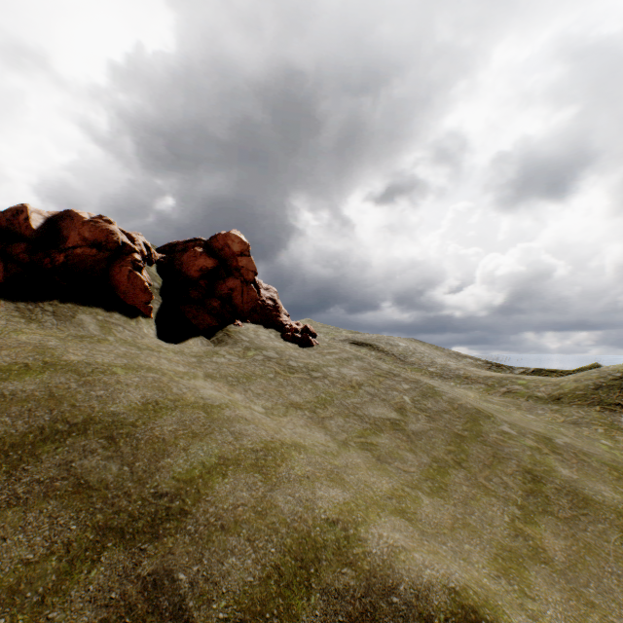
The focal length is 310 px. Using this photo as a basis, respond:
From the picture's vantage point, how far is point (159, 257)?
25844mm

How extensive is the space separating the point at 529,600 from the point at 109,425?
12.0 meters

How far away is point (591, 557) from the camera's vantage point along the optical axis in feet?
33.2

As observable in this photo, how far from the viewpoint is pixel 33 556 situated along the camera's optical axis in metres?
6.09

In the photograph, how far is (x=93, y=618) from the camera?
215 inches

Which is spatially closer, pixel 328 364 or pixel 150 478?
pixel 150 478

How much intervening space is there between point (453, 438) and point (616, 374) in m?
26.3

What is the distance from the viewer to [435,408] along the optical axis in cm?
1883

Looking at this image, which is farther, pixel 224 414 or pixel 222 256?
pixel 222 256

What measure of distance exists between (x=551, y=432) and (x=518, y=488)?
10.2 m

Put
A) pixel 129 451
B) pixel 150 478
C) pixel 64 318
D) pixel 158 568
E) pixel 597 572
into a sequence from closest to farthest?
pixel 158 568 → pixel 150 478 → pixel 129 451 → pixel 597 572 → pixel 64 318

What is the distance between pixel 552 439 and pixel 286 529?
1822cm

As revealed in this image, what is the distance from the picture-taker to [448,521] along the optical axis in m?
10.1

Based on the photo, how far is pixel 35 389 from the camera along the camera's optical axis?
31.3 ft

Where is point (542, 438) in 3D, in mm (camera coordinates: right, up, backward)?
(13209, -7258, -17797)

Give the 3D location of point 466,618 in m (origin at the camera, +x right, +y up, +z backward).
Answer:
(3.09, -6.11, -6.20)

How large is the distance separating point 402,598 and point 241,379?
11.7 meters

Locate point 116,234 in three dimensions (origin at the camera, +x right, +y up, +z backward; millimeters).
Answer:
(-11640, 4616, -18578)

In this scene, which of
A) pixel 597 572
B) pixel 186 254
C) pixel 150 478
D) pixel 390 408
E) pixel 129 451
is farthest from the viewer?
pixel 186 254

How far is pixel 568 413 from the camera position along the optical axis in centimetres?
2612

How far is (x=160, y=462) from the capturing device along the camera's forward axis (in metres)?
8.49

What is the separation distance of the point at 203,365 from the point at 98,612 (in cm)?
1145

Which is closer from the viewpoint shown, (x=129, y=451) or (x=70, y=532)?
(x=70, y=532)
